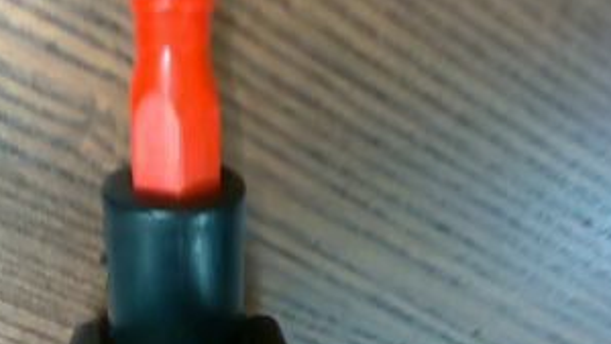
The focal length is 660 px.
Question: what is distance of the point at <320, 53> to the camera
Round it. Tell me briefly.
Answer: Approximately 9 centimeters.

Question: The point at <202, 178> closer than the point at <565, 200>?
Answer: Yes.

Question: From where the camera stands, is the point at <318, 310> or the point at <117, 306> closer? Tell me briefly.
Answer: Going with the point at <117, 306>.

Question: Quick one: depth of the point at <442, 312>? Round it. Answer in a sentence.
Answer: I'd estimate 11 centimeters.

Question: What's the distance from my viewpoint to the point at <502, 233>? Round it. Tell me briefly.
Answer: Roughly 11 centimeters.

